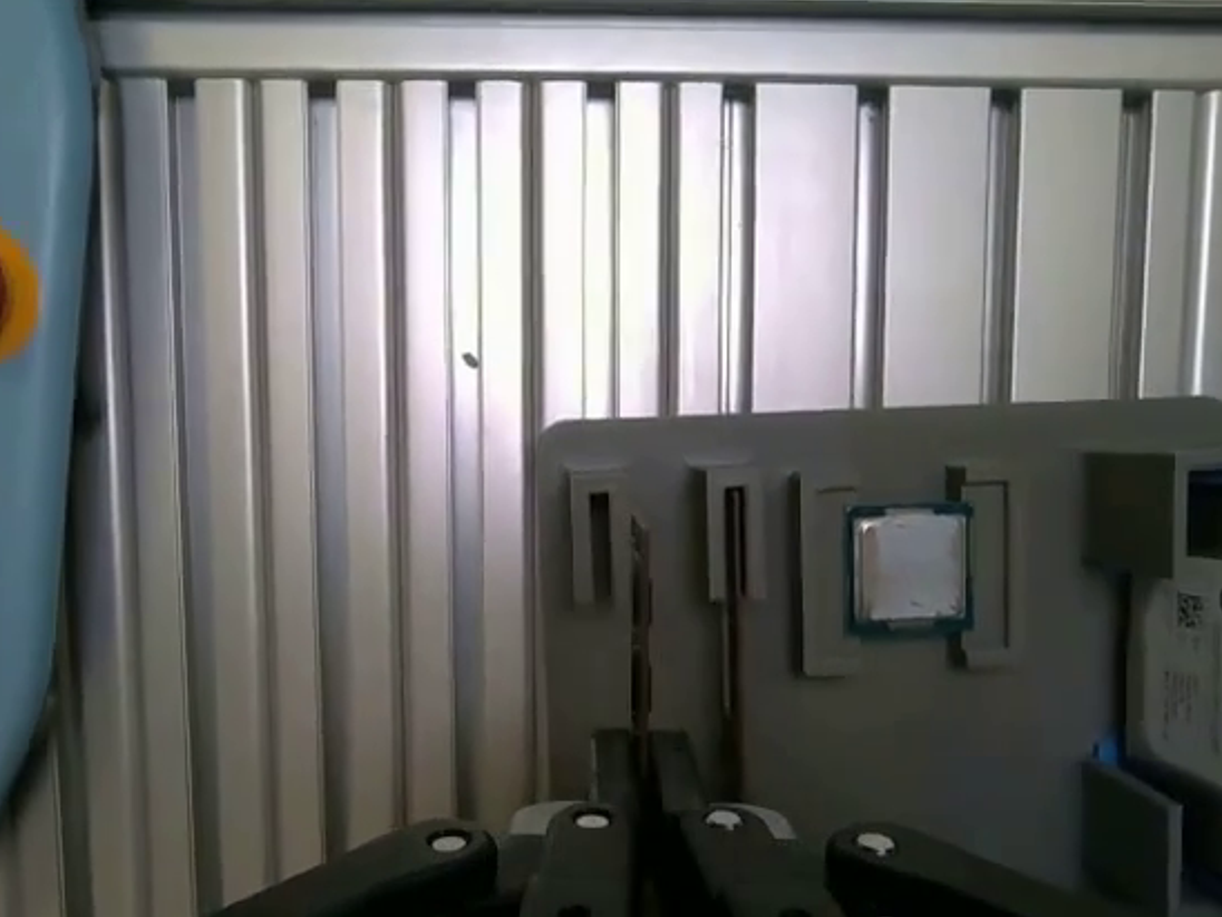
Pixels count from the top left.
Q1. Hey, how wide's the square silver processor chip? Answer in inches. Just the number.
A1. 1.3

Q2. Depth of the labelled hard drive from the viewer? Answer in inches. Just the number.
A2. 8.8

Q3. what is distance of the tray to the camera
Answer in inches. Just the number.
A3. 10.1

